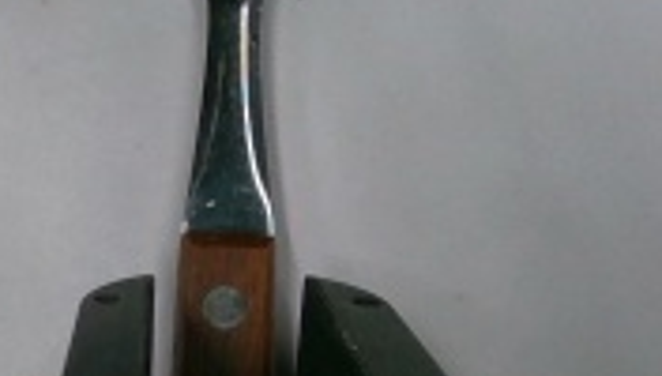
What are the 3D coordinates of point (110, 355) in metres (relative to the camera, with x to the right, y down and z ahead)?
(-0.021, 0.016, 0.077)

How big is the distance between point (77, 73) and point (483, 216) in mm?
64

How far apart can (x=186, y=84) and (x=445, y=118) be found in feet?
0.13

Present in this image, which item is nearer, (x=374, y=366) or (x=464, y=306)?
(x=374, y=366)

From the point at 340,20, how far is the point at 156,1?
2.8cm

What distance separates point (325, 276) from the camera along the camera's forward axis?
11.7 cm

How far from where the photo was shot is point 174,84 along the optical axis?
0.409 feet

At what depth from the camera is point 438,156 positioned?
127 mm

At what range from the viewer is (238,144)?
0.11 metres

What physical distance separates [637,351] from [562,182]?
0.03m

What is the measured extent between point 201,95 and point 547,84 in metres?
0.05

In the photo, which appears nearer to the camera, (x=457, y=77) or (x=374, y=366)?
(x=374, y=366)

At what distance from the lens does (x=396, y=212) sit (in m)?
0.12

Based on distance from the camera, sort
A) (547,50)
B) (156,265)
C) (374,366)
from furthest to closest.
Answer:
(547,50)
(156,265)
(374,366)

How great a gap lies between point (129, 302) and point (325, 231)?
3.9cm

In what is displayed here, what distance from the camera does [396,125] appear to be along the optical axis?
5.01 inches

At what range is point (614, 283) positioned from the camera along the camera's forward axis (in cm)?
12.5

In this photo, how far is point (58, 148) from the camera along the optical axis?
0.392 feet

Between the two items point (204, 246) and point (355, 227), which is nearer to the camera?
point (204, 246)

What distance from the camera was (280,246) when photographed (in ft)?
0.37

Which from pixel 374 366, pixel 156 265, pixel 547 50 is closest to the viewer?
pixel 374 366

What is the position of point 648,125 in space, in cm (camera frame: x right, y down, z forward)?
(4.4, -0.8, 13.2)

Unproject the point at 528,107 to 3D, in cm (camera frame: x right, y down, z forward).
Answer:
(2.8, -1.1, 13.1)
